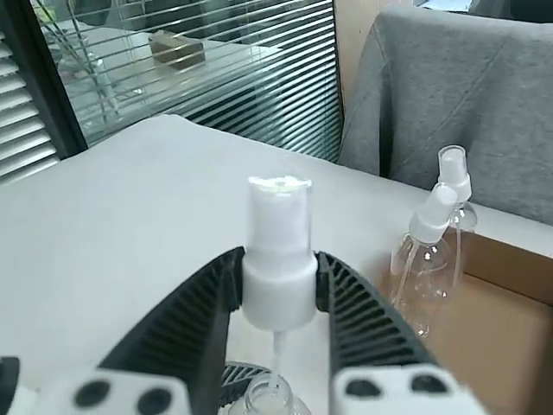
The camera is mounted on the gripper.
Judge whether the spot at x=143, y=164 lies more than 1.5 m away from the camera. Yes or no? No.
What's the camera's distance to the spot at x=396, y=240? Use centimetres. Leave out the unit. 44.1
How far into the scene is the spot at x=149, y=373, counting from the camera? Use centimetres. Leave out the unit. 8.1
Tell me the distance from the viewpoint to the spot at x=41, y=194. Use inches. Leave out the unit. 22.2
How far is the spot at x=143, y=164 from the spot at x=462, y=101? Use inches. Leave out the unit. 18.3
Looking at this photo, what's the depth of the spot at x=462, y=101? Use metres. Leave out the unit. 0.425
